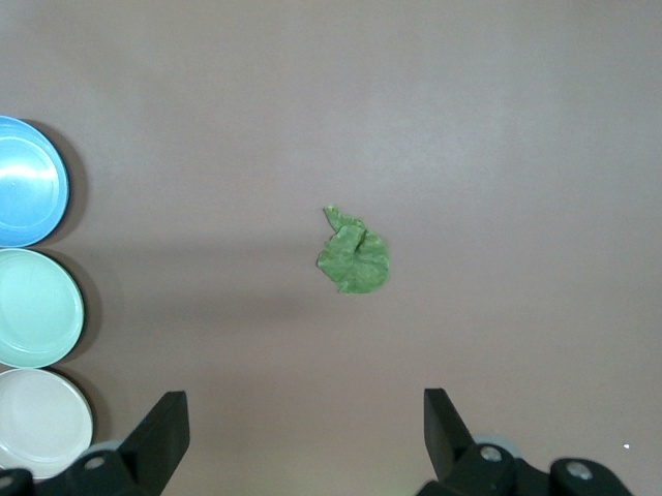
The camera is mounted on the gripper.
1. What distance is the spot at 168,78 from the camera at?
around 58.9 cm
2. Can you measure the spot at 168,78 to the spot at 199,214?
around 20.6 cm
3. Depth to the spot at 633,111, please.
around 57.3 cm
